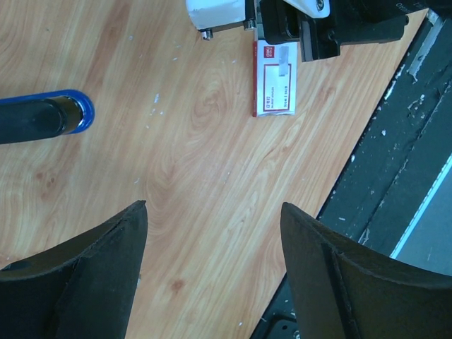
<question>Is the dark-blue stapler located at column 3, row 121 located on the left relative to the gripper in this image? Yes or no?</question>
<answer>yes</answer>
<question>Robot, how far forward along the gripper's pointing direction is the dark-blue stapler located at column 3, row 121 from your fingertips? Report lengths in m.</question>
<answer>0.074</answer>
